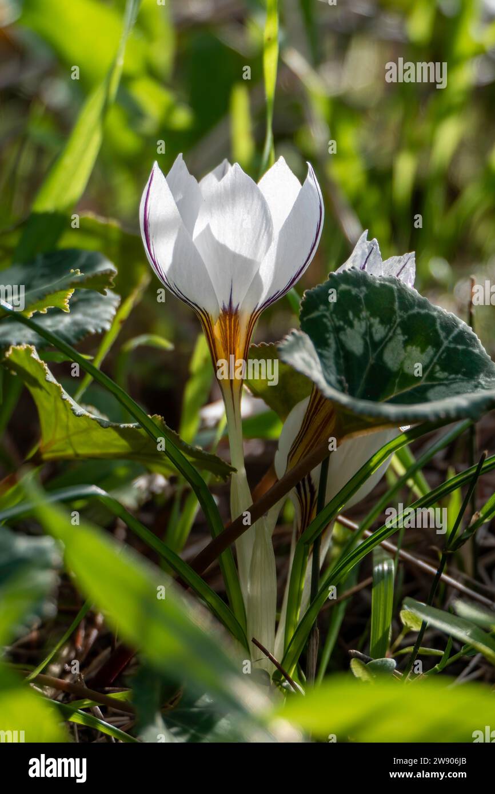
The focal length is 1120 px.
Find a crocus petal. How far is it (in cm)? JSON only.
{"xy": [174, 247], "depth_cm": 22.7}
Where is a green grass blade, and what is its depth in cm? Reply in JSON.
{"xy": [381, 602], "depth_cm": 24.9}
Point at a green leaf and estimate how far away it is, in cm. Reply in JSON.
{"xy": [150, 612], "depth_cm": 16.7}
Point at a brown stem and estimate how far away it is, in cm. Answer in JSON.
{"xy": [259, 507], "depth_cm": 22.9}
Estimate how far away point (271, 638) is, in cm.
24.0
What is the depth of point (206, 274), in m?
0.230
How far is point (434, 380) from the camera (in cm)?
22.2
